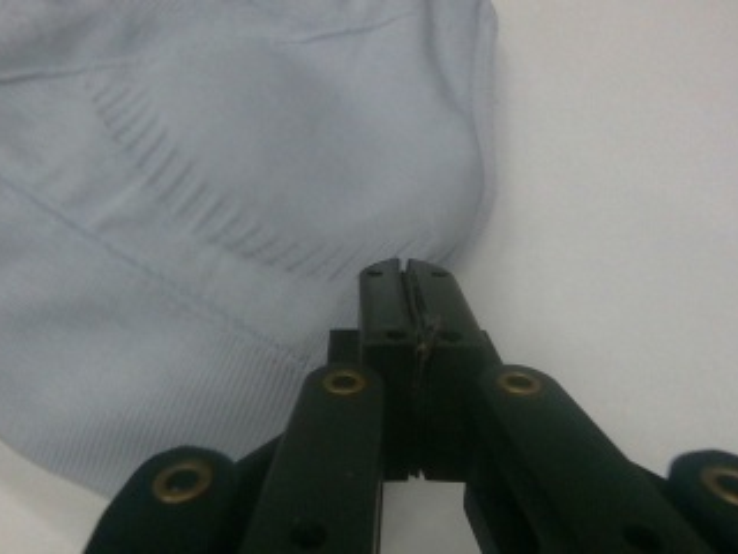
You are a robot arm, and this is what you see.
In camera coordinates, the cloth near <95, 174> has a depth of 6.8 inches.
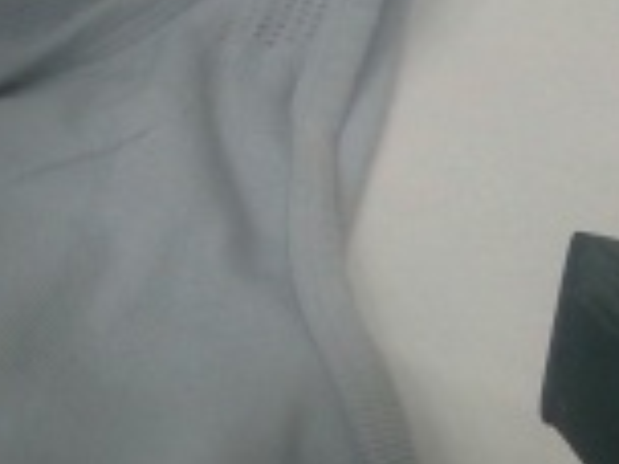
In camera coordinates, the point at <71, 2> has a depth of 9.5 inches.
